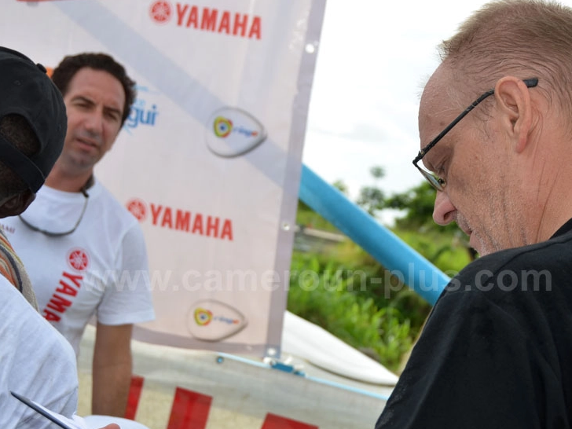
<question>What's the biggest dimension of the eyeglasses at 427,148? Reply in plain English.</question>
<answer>Around 0.5ft long.</answer>
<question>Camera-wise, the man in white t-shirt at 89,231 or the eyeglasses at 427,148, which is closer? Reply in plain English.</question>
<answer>The eyeglasses is in front.</answer>
